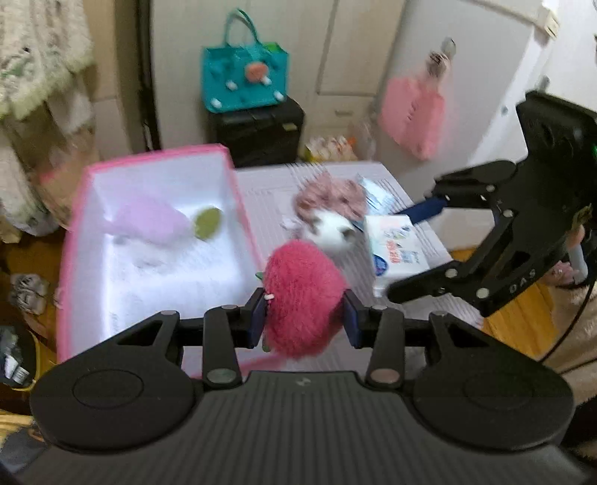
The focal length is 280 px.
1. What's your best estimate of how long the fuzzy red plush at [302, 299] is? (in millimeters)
62
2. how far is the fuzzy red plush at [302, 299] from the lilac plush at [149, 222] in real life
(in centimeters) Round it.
24
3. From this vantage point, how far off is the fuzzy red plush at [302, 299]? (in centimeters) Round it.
13
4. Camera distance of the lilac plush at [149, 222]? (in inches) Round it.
11
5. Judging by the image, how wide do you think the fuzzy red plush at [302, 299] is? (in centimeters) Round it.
4
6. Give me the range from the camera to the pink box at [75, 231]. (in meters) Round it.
0.23
